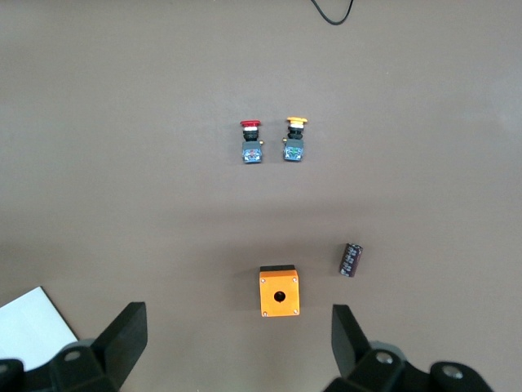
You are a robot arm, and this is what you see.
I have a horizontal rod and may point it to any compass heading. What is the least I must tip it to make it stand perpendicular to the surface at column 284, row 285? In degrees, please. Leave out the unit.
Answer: 88
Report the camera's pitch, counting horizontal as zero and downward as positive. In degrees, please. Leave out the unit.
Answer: 83
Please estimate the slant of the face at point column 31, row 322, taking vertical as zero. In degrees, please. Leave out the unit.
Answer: 1
